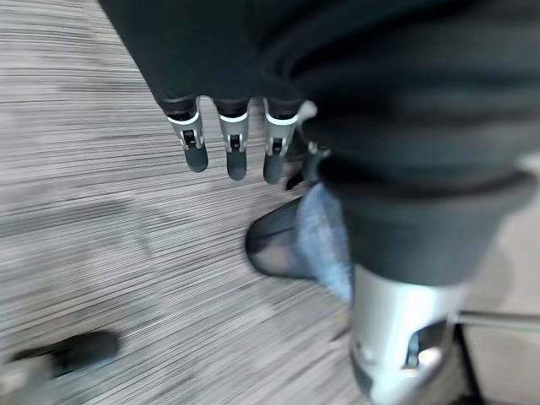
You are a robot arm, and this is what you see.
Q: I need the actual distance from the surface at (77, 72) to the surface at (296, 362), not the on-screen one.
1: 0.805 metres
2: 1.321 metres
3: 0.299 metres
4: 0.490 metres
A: 1
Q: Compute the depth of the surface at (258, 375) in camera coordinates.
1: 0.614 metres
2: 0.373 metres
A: 1
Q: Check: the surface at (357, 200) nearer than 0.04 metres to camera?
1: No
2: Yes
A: 1
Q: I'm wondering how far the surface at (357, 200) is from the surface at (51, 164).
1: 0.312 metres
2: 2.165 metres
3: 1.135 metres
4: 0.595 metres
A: 4
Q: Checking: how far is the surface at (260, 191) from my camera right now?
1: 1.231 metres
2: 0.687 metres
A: 2
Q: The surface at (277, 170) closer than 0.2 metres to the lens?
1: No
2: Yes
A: 2
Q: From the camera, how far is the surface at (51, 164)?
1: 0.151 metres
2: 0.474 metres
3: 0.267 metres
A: 2
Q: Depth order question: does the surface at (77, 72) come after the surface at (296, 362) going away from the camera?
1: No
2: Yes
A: 1
